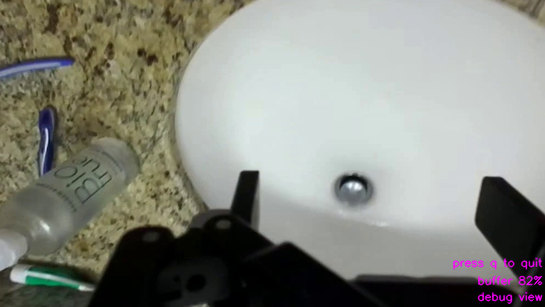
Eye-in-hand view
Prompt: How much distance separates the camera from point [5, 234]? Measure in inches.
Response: Approximately 12.7 in.

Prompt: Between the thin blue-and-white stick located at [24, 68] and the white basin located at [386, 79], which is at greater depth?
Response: The thin blue-and-white stick.

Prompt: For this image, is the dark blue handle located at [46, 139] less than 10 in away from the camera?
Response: Nope.

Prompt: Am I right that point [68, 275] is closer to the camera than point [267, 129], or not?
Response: Nope.

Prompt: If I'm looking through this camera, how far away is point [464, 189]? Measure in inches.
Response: Approximately 15.5 in.

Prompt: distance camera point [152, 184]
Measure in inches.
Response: Approximately 18.2 in.

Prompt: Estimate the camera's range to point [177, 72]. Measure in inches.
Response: Approximately 15.4 in.

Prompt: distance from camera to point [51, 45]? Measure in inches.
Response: Approximately 16.2 in.

